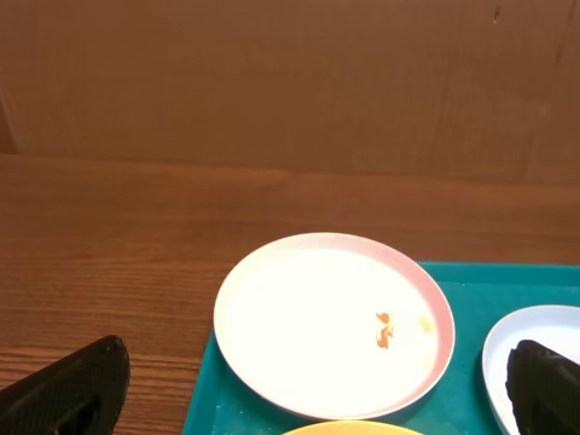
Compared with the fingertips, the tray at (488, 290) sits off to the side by 166 millimetres right.
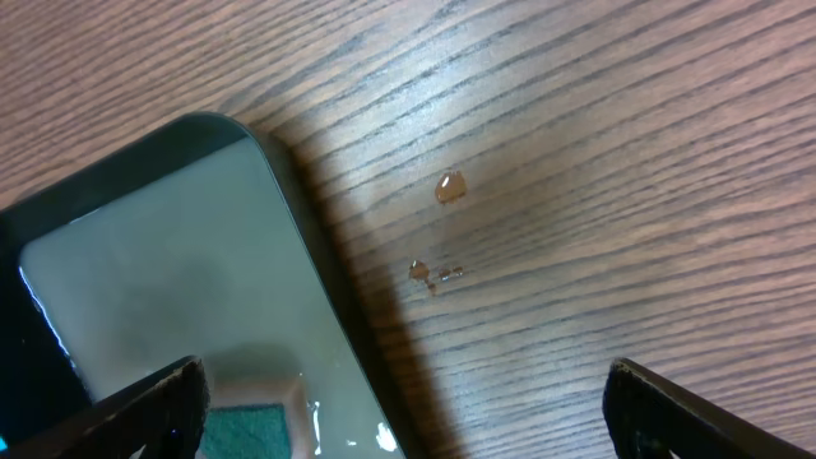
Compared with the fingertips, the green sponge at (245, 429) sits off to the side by 75 millimetres left.
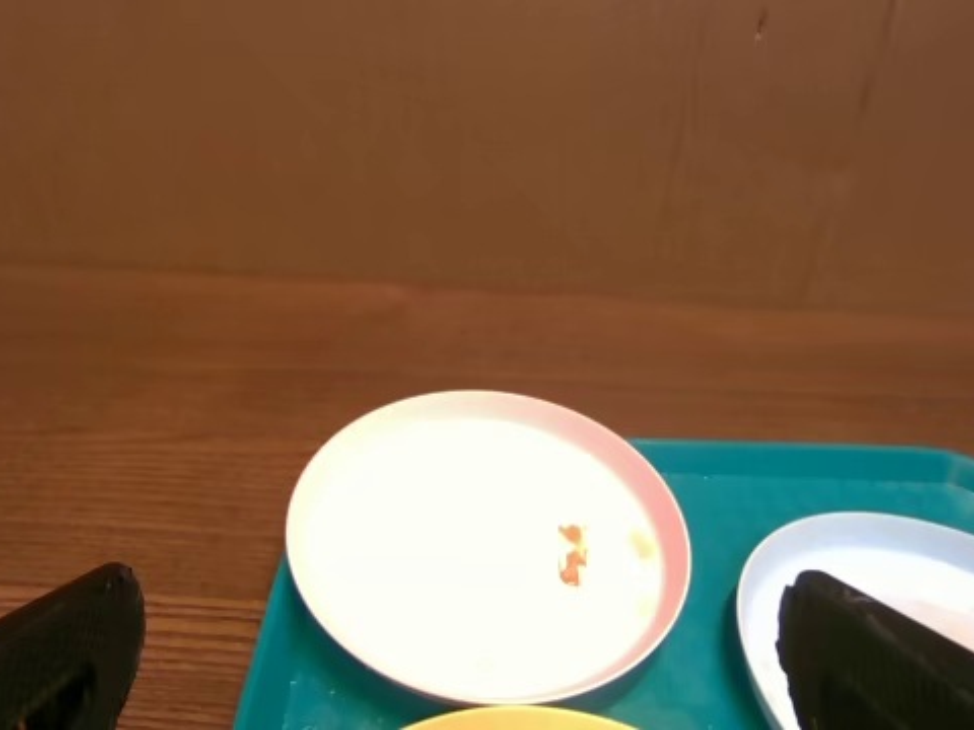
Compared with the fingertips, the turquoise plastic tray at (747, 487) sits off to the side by 166 millimetres right.
